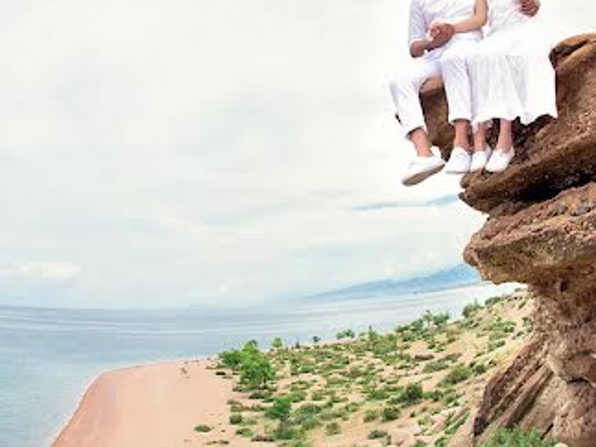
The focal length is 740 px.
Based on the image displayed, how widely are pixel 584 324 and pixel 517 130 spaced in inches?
87.6

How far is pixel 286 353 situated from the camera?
153ft

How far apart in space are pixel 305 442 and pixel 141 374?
91.8 feet

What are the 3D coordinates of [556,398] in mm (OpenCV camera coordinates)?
(4575, 3020, 12812)

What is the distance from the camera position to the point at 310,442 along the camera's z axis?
86.9 ft

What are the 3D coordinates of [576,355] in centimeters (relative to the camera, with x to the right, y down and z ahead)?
(307, 143, 790)

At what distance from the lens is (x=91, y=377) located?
57.3 m

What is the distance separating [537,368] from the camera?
13.6 meters

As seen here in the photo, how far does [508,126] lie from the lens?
271 inches

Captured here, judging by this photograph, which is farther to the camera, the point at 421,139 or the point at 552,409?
the point at 552,409

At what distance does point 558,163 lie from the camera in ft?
23.3

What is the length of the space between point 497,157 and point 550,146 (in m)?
0.65

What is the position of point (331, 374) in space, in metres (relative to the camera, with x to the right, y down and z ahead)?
(1.91, 7.05, 36.80)

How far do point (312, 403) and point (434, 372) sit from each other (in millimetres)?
5322

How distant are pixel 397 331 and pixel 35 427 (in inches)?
814

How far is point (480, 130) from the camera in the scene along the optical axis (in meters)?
6.97

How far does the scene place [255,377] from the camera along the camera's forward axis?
3781cm

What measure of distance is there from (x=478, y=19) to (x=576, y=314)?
331cm

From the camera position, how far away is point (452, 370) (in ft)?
90.8

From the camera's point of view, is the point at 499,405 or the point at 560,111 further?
the point at 499,405

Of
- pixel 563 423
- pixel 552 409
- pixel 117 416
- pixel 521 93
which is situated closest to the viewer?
pixel 521 93

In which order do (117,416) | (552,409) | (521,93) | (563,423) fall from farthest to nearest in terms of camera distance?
(117,416) → (552,409) → (563,423) → (521,93)
